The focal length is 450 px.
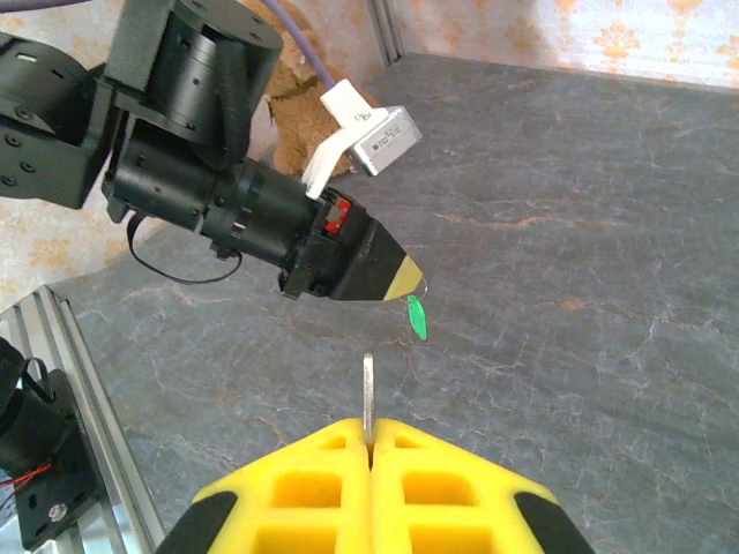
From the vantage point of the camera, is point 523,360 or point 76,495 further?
point 76,495

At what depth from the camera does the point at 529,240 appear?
444 millimetres

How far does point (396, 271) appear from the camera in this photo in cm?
30.2

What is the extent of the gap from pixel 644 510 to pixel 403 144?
0.27 metres

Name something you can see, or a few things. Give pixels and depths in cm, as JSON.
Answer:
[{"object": "plain key", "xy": [370, 394], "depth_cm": 9.3}]

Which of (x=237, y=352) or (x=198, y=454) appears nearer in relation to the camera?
(x=198, y=454)

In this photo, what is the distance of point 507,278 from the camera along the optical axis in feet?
1.38

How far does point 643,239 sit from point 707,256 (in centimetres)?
5.0

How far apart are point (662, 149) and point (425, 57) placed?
1.552 feet

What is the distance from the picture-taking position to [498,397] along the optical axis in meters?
0.35

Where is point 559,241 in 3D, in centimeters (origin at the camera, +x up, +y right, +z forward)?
(3.0, 17.8, 43.1)

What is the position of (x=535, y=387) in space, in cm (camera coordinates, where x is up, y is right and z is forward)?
(-8.7, 12.3, 34.4)

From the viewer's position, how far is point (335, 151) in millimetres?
270

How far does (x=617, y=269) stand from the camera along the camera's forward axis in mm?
391

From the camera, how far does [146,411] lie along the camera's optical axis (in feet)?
1.46

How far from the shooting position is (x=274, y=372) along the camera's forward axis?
43.0 cm

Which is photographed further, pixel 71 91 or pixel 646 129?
pixel 646 129

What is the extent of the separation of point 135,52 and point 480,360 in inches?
12.27
